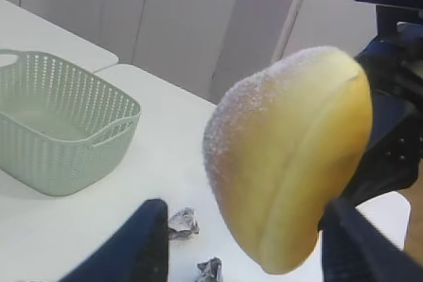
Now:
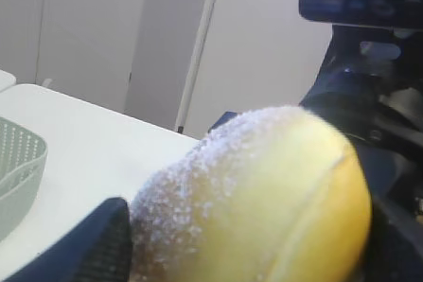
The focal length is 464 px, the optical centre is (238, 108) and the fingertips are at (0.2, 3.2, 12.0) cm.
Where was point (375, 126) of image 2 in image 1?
[397, 83]
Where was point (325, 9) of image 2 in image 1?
out of view
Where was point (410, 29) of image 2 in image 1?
out of view
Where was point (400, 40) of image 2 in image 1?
out of view
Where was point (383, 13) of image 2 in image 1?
out of view
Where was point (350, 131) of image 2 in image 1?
[379, 87]
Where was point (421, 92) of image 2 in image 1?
out of view
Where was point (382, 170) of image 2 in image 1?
[394, 113]
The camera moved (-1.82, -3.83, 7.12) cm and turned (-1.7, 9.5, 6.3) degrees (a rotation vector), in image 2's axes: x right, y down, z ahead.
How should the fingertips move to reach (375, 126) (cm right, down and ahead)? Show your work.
Same point in image 1: (397, 83)
Lens distortion: small
Without the rotation = (397, 83) rotated by (1.7, -9.5, -6.3) degrees = (311, 58)
Shift in y = 58 - 126 = -68 px
Pixels from centre = 58 - 108 = -50 px
Depth = (focal length · move down - pixels from centre · move ahead) / shift = (464 · (-3.83) - (-50) · 7.12) / (-68) = (-1777.12 - (-356)) / (-68) = -1421.12 / (-68) = 20.9 cm
Right of the camera = (x - centre x) · depth / focal length = (375 - 238) · 20.9 / 464 = 6.2 cm
Down from the camera = (y - centre y) · depth / focal length = (126 - 108) · 20.9 / 464 = 0.8 cm
From the fingertips = (right, down, depth) - fingertips = (6.2, 0.8, 20.9) - (0.2, 3.2, 12.0) = (6.0, -2.4, 8.9) cm
If I closed now, would that point be between the fingertips? no
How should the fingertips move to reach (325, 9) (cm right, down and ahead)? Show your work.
Same point in image 1: out of view, so can't triangulate
Estimated depth ≈ 22.7 cm
Right of the camera = (x - centre x) · depth / focal length = (325 - 238) · 22.7 / 464 = 4.3 cm
Down from the camera = (y - centre y) · depth / focal length = (9 - 108) · 22.7 / 464 = -4.8 cm
From the fingertips = (right, down, depth) - fingertips = (4.3, -4.8, 22.7) - (0.2, 3.2, 12.0) = (4.1, -8.0, 10.7) cm
If I closed now, would that point be between the fingertips? no
